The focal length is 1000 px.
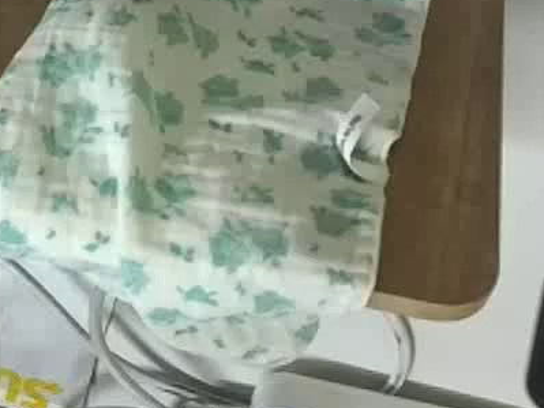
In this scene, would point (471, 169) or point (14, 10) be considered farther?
point (14, 10)

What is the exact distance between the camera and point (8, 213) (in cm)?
33.7

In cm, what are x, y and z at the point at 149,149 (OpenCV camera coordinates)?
(-4.3, -1.9, 34.8)

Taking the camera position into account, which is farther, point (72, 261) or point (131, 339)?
point (131, 339)

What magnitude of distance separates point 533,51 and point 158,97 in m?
0.267

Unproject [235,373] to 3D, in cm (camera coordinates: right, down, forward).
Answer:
(-2.6, 11.3, 67.9)

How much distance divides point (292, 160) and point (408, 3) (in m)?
0.106

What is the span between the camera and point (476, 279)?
353 millimetres

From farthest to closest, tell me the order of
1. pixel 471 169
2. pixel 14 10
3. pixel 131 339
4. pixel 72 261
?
1. pixel 131 339
2. pixel 14 10
3. pixel 471 169
4. pixel 72 261

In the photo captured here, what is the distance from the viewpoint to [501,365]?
0.657 meters

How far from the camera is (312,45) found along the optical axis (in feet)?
1.344

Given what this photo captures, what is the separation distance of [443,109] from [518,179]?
20.8 cm

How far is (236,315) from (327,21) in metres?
0.137

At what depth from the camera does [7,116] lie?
34.7 cm

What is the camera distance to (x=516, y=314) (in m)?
0.639

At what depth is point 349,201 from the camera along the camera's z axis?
0.361m

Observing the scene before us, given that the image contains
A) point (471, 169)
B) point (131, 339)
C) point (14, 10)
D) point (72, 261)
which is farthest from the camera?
point (131, 339)

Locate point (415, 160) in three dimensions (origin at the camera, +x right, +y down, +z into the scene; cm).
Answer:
(5.1, -1.6, 38.4)

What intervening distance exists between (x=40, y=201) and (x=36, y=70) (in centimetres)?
5.4

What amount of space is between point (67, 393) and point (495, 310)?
28.4 cm

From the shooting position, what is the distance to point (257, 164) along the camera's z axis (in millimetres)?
358

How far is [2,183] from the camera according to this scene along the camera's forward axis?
33.5cm
